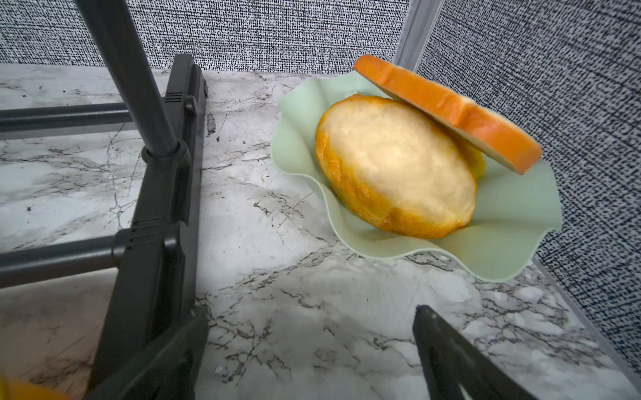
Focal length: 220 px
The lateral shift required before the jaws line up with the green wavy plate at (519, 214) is 0.14 metres right.
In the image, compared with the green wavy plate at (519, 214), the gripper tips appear lower.
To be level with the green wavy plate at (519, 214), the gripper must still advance 0.07 metres.
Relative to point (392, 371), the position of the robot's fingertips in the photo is higher.
